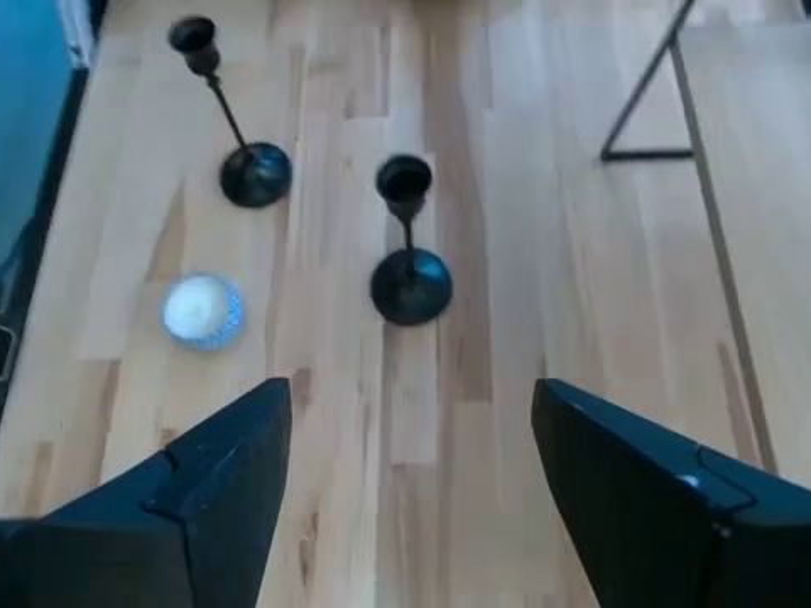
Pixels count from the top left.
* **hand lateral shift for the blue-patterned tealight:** left by 14.7cm
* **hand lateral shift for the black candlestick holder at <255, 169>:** left by 11.5cm
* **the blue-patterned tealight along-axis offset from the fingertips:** 32.1cm
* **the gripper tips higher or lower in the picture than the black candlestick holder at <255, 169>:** lower
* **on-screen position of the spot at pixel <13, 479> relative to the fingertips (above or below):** below
